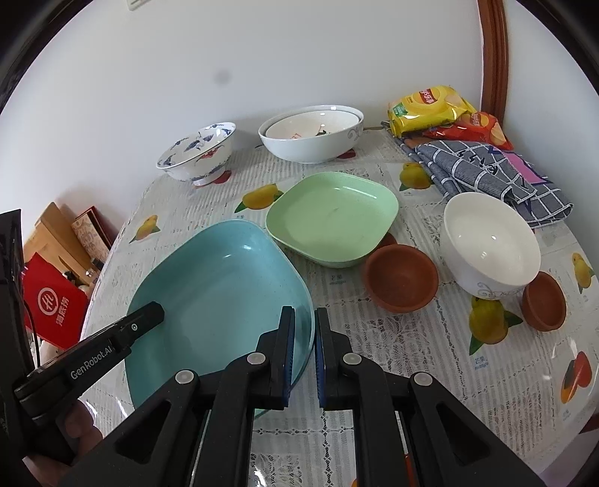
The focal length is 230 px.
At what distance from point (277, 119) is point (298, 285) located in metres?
0.430

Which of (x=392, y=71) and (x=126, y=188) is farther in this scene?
(x=126, y=188)

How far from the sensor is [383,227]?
26.1cm

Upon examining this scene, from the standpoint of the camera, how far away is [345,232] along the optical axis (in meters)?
0.275

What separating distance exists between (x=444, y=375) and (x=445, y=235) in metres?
0.127

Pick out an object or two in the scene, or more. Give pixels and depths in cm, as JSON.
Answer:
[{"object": "green plate", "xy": [333, 217], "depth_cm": 29.4}, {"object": "white bowl", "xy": [490, 244], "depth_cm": 20.3}, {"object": "large blue plate", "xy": [221, 292], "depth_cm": 16.5}, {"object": "checked cloth", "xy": [486, 175], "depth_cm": 20.6}]

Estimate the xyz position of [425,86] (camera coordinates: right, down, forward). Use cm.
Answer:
(30.2, -41.9, 39.8)

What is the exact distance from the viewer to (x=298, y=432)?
0.495 feet

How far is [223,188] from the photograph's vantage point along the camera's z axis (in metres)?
0.395

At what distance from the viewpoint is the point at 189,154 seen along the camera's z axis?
0.448m

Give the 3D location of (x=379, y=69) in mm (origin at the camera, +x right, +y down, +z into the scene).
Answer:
(171, -422, 379)

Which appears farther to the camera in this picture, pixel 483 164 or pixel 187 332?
pixel 483 164

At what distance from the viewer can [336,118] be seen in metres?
0.417

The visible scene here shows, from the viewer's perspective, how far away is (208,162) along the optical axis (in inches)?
14.34

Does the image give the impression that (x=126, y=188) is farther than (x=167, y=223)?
Yes

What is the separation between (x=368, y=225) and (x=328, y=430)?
0.228 metres

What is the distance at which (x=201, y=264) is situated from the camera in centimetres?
17.7

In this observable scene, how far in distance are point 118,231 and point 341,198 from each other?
79.9 centimetres
